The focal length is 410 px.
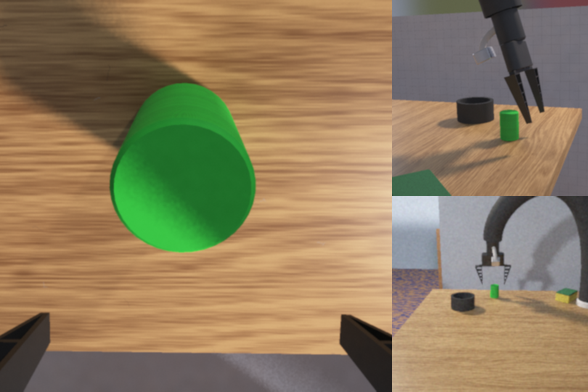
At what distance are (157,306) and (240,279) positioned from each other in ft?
0.13

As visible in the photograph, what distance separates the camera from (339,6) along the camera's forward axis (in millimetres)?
141

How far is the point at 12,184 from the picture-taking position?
6.46 inches

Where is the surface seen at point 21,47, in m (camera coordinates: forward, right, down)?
(0.143, -0.062, -0.053)

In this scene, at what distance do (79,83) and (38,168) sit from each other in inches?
1.52

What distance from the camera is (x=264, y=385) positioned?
51.8cm

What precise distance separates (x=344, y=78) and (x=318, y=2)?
28 millimetres

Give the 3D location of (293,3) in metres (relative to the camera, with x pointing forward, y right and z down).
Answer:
(0.140, 0.033, -0.065)

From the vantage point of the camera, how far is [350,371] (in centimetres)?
54.1

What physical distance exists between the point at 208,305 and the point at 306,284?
0.04 meters

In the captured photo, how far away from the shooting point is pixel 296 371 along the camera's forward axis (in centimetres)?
53.9

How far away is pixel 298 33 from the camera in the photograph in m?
0.14

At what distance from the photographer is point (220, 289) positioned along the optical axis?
0.19 meters

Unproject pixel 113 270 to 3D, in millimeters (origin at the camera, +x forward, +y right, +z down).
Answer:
(182, -37, 33)

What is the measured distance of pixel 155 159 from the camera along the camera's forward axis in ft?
0.34

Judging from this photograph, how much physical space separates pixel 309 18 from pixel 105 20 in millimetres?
70

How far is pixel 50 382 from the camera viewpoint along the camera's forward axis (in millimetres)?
511
